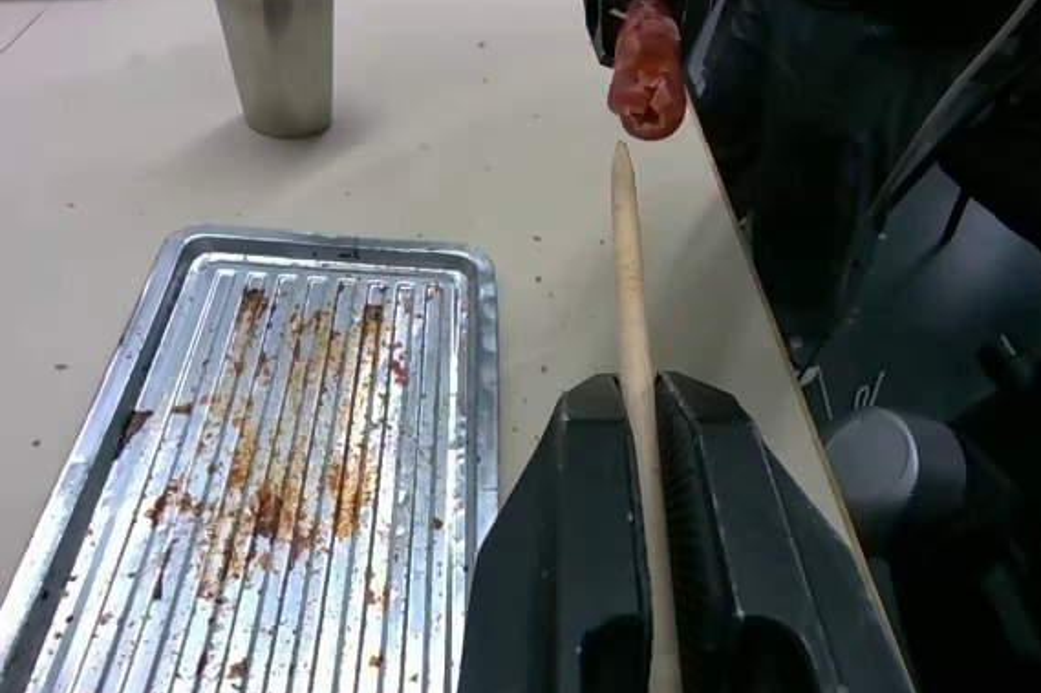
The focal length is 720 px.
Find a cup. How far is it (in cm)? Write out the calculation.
Pixel: (286, 99)
Endpoints: (225, 37), (332, 37)
Size in the image = 332 − 225 = 107 px
Physical size ≈ 5.1 cm
Distance = focal length × physical size ÷ size in the image = 720 × 5.1 ÷ 107 = 34.3 cm
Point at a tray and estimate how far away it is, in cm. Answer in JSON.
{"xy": [238, 602], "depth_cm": 21.4}
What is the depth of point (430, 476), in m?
0.254
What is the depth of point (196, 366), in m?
0.271
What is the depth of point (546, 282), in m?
0.337
